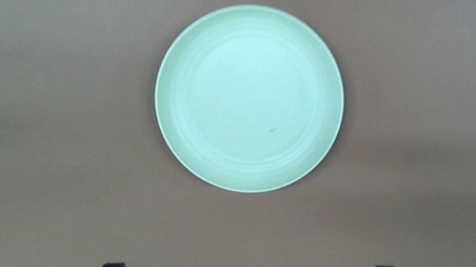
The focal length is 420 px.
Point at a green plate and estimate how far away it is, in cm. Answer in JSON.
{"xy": [249, 98], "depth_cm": 52.2}
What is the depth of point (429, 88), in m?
0.53
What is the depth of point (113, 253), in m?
0.57
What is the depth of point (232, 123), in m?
0.53
